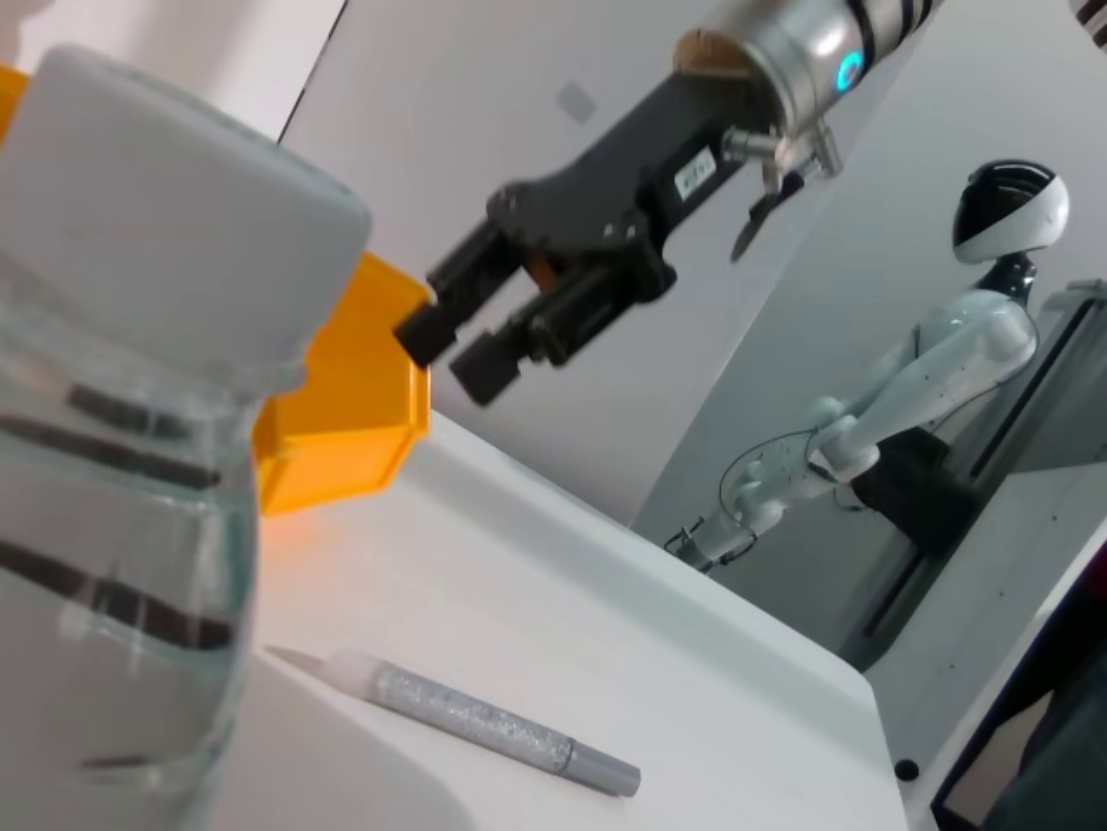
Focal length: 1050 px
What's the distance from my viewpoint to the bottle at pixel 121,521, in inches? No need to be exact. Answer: 4 inches.
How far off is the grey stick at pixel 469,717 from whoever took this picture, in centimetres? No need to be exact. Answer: 39 centimetres.
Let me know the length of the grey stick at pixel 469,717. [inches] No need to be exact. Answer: 6 inches.
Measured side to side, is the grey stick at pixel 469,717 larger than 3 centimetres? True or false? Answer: False.
